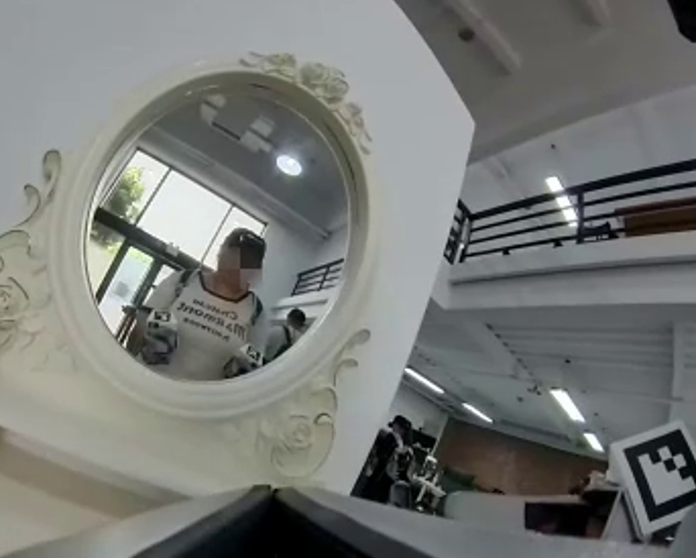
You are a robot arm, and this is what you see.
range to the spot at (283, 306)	52 cm.
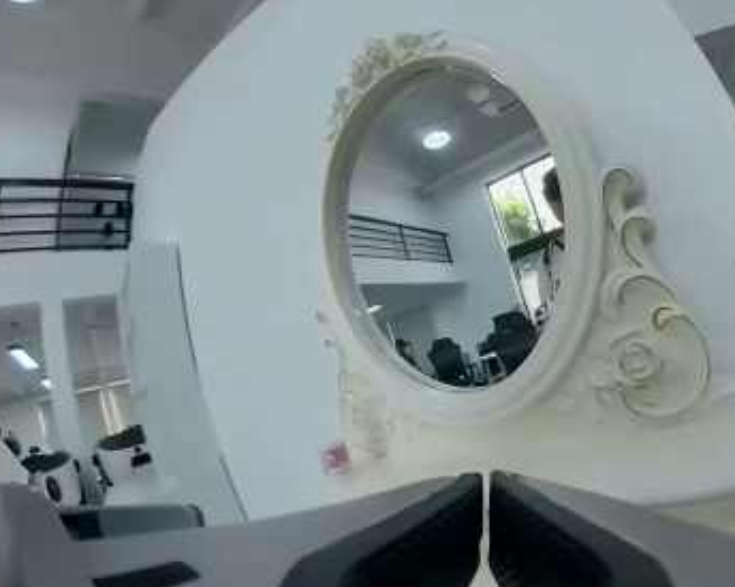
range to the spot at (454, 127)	49 cm.
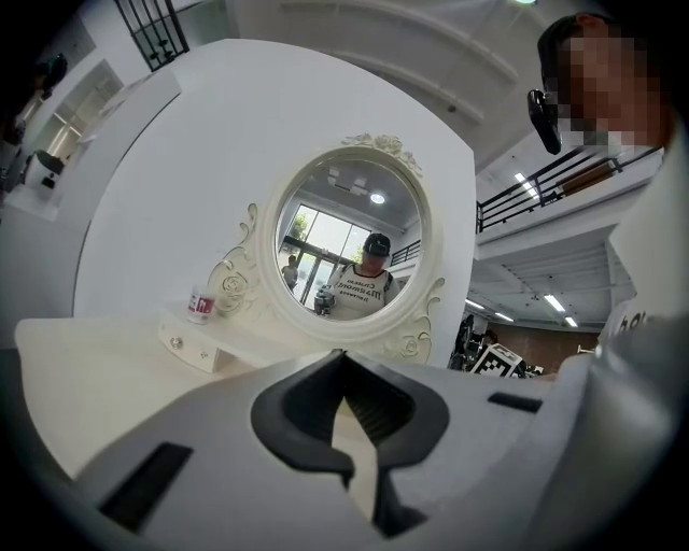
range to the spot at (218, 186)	40 cm.
